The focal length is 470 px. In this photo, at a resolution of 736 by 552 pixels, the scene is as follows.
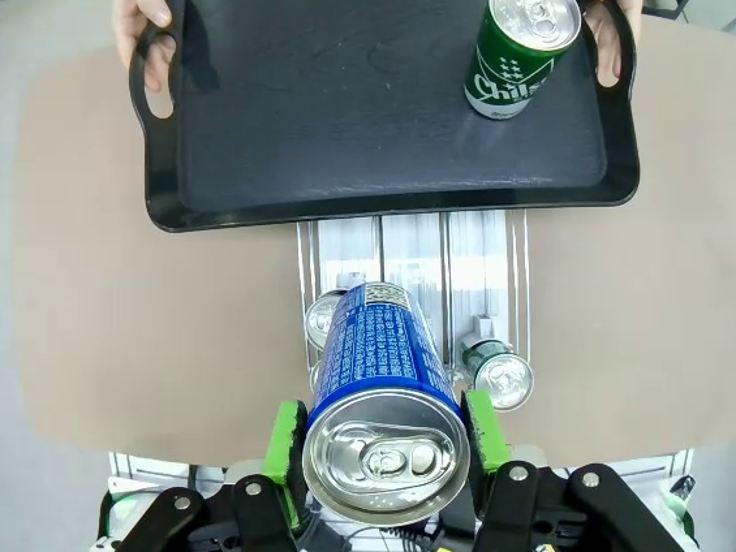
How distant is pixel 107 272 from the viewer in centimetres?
57.1

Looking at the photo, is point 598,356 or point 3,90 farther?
point 3,90

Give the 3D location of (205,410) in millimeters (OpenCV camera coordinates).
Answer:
(-209, 173, 564)

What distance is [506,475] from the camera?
100 millimetres

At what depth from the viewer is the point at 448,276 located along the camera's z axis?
0.529 metres

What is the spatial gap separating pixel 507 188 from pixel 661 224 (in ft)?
0.968

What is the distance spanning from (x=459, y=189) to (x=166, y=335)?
41.2 centimetres

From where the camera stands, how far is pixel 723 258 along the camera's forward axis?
0.505 metres

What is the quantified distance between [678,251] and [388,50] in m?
0.432

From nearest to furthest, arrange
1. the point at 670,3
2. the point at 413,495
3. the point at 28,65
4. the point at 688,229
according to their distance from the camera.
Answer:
the point at 413,495
the point at 688,229
the point at 670,3
the point at 28,65

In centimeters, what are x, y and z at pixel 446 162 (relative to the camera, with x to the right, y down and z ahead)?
(6.3, -9.2, 37.1)

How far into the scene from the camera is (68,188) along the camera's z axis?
57.4 cm

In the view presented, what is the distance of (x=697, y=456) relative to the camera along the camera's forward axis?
4.565ft

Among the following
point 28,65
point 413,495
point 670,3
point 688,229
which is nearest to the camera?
point 413,495

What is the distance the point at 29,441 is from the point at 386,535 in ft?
5.819

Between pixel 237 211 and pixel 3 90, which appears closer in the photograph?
pixel 237 211

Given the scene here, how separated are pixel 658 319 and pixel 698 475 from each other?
145.8cm

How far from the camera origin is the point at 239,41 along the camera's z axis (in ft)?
1.242

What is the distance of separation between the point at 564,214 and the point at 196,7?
45.8 centimetres

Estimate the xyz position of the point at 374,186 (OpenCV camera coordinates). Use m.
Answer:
(0.006, -0.072, 0.377)

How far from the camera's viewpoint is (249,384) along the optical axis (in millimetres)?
558

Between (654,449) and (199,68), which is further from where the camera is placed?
(654,449)

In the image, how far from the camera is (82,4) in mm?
1507
